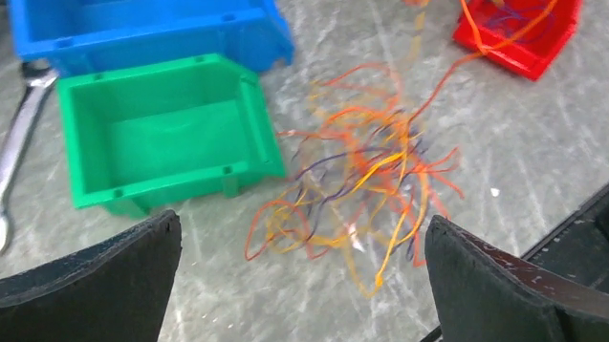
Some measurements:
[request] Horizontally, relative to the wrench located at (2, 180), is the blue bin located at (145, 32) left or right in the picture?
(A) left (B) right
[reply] (B)
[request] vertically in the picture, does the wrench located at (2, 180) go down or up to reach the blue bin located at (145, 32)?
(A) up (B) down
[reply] (A)
